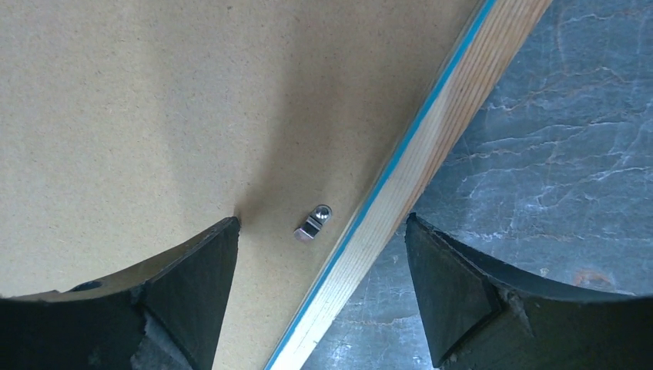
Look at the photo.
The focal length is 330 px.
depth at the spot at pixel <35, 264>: 18.5 centimeters
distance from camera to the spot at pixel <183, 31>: 13.1 centimeters
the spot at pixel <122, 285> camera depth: 7.3 centimeters
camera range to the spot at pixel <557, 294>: 6.4 centimeters
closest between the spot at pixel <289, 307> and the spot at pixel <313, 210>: the spot at pixel <313, 210>
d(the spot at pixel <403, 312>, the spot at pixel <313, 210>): 7.9 centimeters
